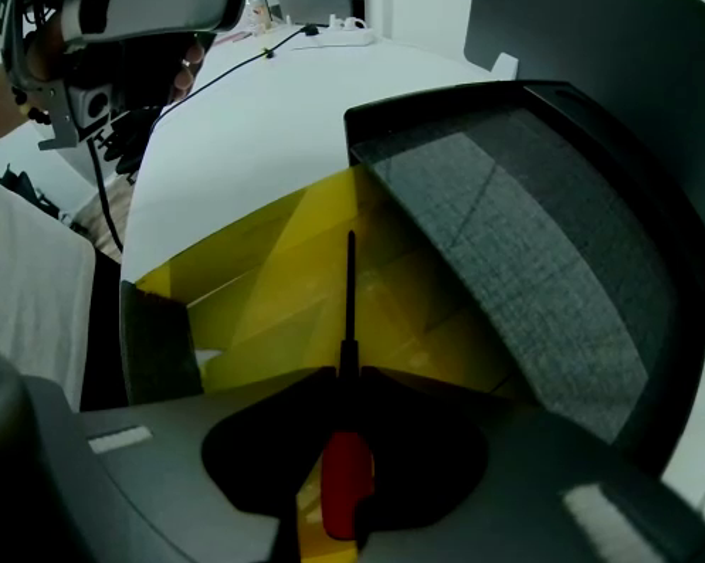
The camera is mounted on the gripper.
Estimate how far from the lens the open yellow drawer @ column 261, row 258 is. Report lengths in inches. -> approximately 5 inches
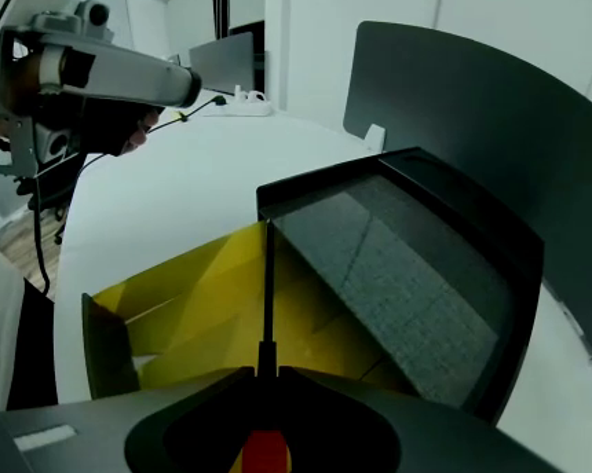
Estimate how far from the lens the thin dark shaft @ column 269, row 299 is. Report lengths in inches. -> approximately 5 inches
